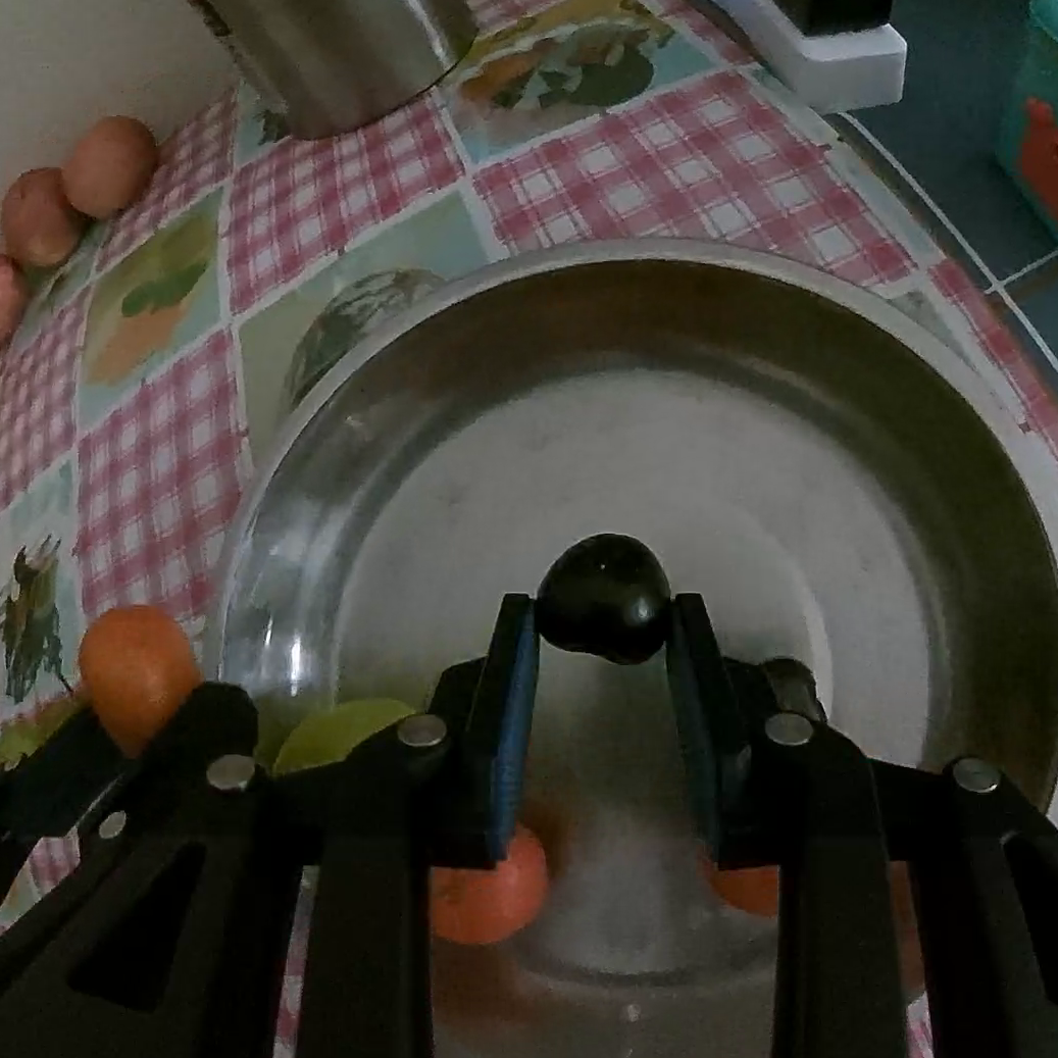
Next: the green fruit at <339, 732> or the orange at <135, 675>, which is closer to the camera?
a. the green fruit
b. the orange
b
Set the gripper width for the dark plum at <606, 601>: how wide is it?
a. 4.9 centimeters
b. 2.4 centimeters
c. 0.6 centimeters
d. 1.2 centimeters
b
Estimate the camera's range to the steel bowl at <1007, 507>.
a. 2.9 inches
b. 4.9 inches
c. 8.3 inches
b
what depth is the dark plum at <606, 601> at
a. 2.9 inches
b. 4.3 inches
b
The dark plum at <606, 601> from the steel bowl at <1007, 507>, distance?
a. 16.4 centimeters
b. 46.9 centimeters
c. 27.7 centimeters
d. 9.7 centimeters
d
